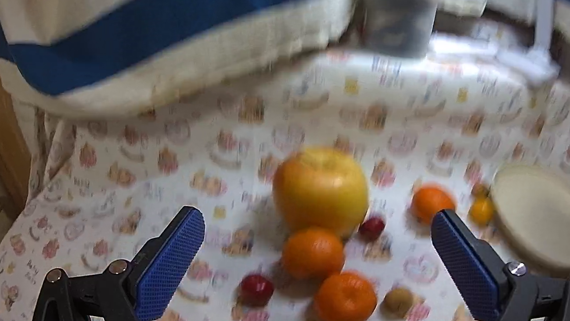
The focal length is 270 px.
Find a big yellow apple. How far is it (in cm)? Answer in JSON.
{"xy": [320, 187], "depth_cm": 21.6}
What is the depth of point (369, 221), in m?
0.243
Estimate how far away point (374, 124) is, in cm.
29.5
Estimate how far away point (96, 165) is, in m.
0.280
